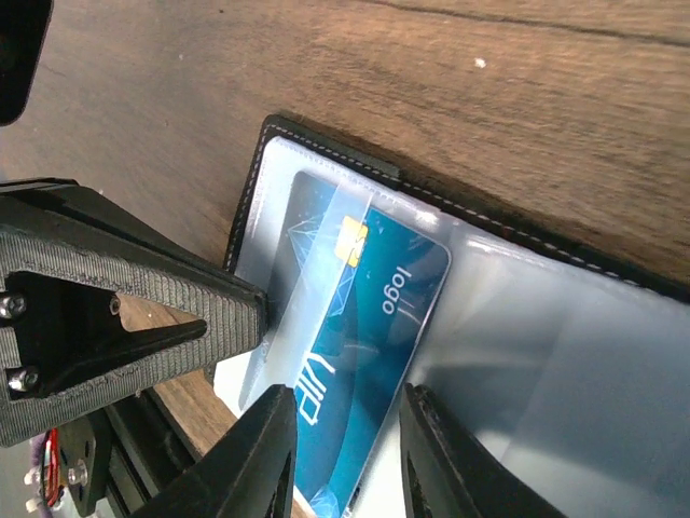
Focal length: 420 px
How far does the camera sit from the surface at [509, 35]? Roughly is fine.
About 9 centimeters

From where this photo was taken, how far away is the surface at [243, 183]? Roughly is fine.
About 15 centimeters

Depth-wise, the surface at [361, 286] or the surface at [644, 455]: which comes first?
The surface at [644, 455]

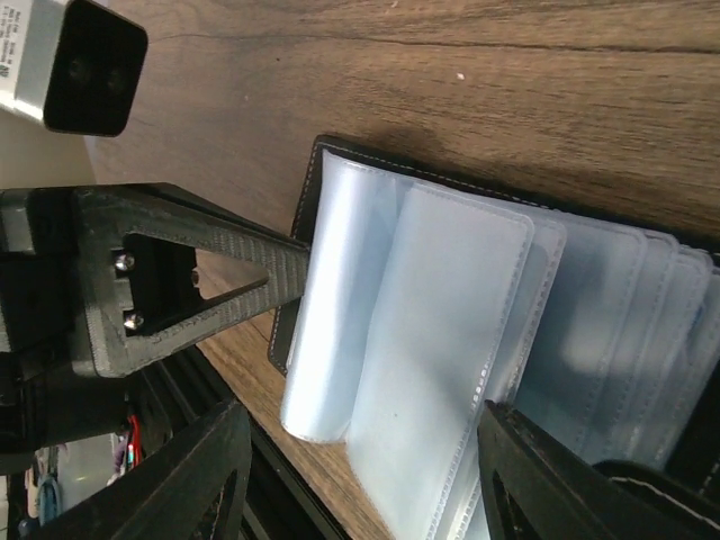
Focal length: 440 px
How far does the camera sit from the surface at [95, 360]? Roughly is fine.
About 15 centimeters

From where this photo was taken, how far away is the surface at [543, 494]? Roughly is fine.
About 7 centimeters

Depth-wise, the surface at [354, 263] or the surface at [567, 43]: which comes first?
The surface at [567, 43]

